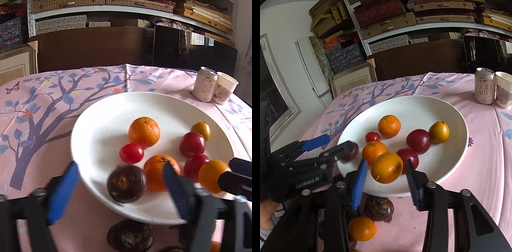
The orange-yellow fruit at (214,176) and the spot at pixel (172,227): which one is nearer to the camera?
orange-yellow fruit at (214,176)
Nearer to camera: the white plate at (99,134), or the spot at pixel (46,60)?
white plate at (99,134)
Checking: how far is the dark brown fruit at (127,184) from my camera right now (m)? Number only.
0.124
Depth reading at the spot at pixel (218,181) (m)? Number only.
0.102
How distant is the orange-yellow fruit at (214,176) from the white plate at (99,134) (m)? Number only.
0.174
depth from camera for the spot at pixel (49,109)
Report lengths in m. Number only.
0.283
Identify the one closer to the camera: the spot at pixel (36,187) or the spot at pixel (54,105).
spot at pixel (36,187)
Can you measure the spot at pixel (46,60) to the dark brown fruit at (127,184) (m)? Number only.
1.090
